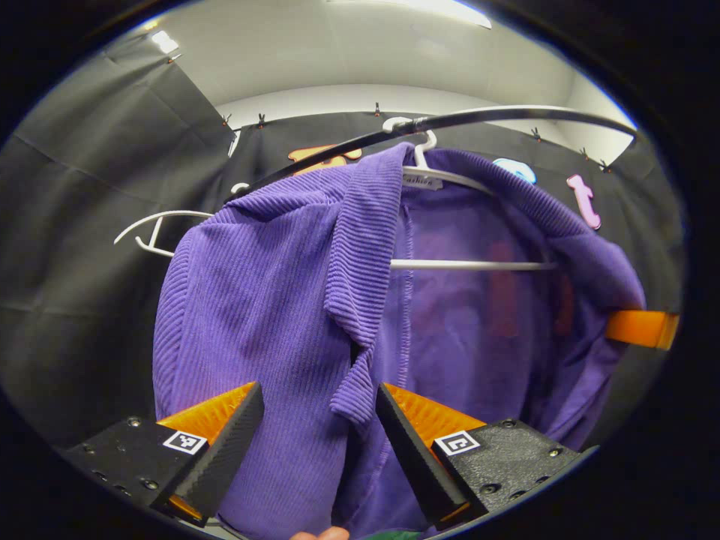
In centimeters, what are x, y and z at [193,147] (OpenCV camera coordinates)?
(-55.3, -49.7, 57.8)

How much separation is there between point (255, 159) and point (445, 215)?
2.752 ft

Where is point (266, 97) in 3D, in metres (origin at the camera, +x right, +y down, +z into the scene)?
(-0.615, -1.461, 1.230)

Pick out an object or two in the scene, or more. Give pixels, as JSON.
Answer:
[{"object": "purple ribbed jacket", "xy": [265, 300]}]

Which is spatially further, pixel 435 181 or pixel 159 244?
pixel 159 244

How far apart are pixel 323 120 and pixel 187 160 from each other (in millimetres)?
535

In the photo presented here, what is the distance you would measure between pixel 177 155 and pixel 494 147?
106.6 cm

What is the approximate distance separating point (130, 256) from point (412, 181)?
0.637 metres

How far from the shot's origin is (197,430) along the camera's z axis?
0.060m

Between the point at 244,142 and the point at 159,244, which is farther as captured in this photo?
the point at 244,142

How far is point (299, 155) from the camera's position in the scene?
0.730 metres

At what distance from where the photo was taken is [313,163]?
11.19 inches

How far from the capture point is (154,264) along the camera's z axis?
471 mm

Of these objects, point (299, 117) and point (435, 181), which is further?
point (299, 117)

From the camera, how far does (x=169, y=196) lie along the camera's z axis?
1.685 feet

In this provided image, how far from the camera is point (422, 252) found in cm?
19.5

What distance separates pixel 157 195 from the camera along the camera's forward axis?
0.461 meters

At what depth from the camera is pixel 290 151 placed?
0.744m
